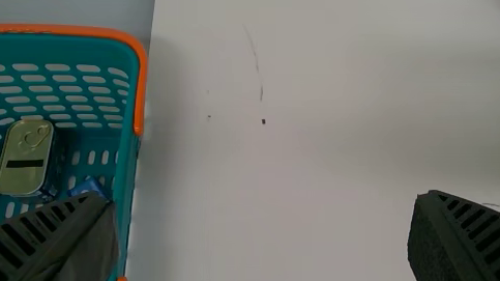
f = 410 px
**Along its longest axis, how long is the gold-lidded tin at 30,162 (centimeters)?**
10.1 centimetres

